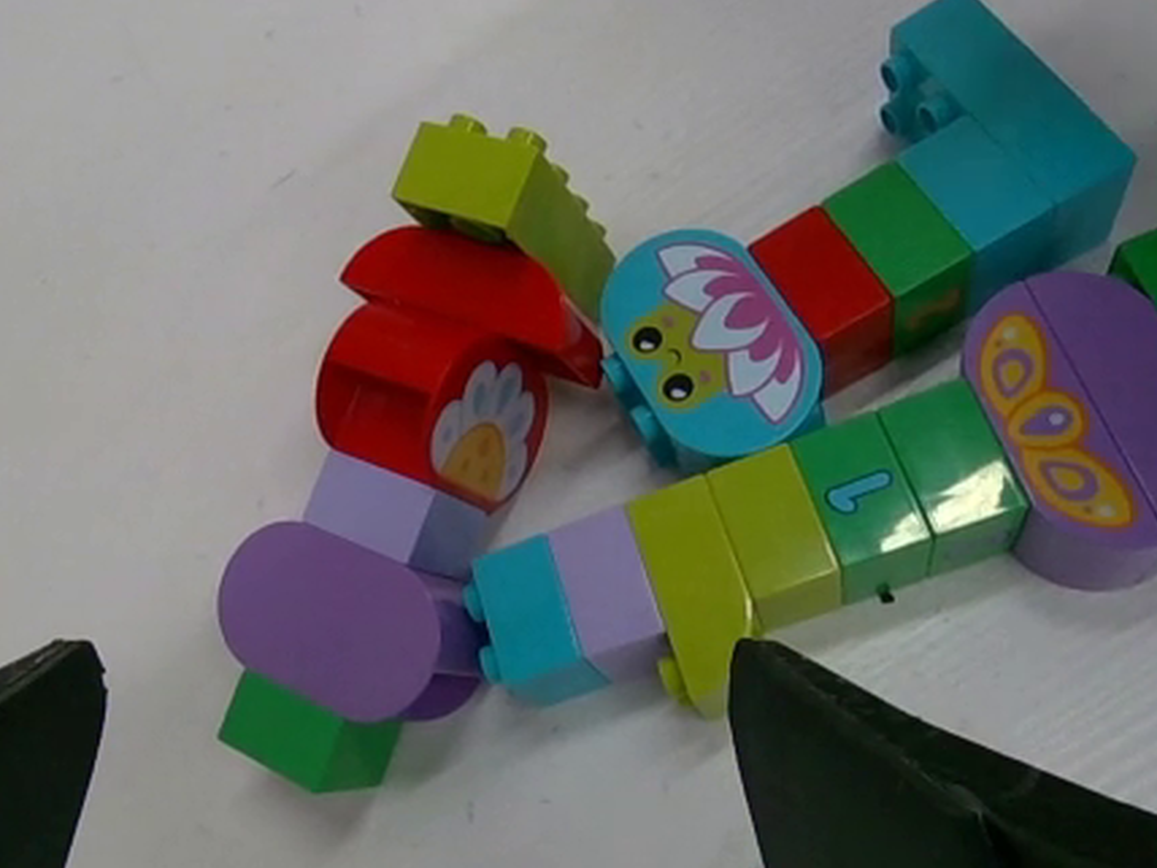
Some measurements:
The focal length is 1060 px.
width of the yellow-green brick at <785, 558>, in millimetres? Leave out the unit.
19
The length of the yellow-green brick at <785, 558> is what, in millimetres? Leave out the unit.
38
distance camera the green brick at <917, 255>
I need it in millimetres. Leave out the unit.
234
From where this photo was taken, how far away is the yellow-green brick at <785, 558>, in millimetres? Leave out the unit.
223
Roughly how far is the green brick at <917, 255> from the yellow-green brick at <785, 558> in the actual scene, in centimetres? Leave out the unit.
8
